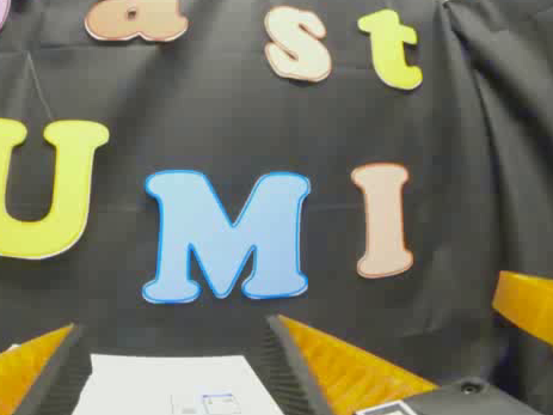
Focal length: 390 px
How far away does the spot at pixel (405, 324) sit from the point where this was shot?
Approximately 0.949 m
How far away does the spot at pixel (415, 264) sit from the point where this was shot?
Approximately 0.984 m
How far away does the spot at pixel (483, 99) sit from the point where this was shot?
Approximately 1.056 m
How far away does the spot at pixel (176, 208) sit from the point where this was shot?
Approximately 0.779 m
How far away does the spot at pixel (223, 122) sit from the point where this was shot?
Approximately 0.844 m
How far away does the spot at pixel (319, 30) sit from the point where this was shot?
Approximately 0.986 m
